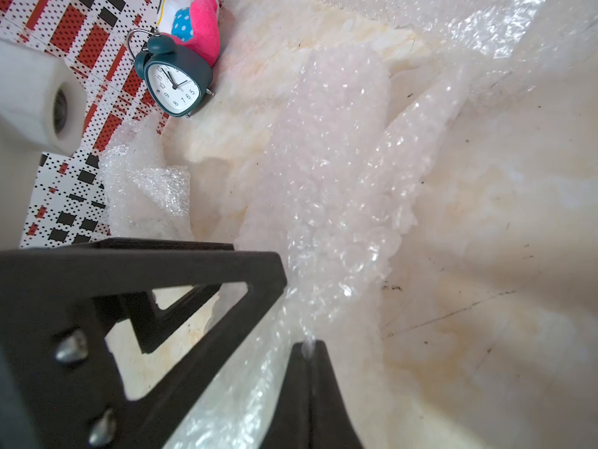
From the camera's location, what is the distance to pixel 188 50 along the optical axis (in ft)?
1.247

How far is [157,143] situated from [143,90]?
19.3 centimetres

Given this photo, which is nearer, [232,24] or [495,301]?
[495,301]

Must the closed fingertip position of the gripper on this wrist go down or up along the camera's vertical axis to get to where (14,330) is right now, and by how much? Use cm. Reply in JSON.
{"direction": "up", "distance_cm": 2.8}

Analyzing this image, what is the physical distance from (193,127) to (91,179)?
9.92 inches

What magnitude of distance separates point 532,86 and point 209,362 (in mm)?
210

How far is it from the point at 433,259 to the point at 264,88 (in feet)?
0.911

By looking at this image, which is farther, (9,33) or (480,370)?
(9,33)

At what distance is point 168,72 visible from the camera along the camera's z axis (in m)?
0.368

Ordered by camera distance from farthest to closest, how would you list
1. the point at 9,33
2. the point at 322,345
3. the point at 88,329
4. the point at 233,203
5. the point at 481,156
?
the point at 9,33 → the point at 233,203 → the point at 481,156 → the point at 322,345 → the point at 88,329

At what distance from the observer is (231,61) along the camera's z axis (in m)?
0.403

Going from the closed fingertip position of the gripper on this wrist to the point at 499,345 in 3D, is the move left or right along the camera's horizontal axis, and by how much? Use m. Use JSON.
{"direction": "right", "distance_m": 0.093}

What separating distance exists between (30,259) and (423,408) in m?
0.166

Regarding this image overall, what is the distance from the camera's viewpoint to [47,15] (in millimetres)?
402

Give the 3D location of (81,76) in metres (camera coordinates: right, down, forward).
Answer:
(-0.380, -0.242, 0.446)

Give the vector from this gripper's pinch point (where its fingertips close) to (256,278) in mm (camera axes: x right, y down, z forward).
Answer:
(-20, -30, 4)

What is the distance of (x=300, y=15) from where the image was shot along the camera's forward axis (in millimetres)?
318

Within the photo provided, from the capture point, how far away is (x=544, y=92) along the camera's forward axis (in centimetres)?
13.5

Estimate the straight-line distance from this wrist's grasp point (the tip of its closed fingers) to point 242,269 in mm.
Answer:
42

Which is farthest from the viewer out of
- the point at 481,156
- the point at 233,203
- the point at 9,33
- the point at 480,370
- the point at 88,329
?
the point at 9,33

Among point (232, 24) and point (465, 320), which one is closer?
point (465, 320)

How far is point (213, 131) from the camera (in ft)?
1.205

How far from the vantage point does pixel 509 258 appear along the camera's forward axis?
12.4cm

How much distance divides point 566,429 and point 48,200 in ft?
2.224

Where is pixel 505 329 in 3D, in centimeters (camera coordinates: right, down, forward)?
(10.0, 4.7, 11.8)

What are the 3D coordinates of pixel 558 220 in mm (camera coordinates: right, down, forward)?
(125, -2, 117)

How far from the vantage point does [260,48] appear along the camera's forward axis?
0.359 meters
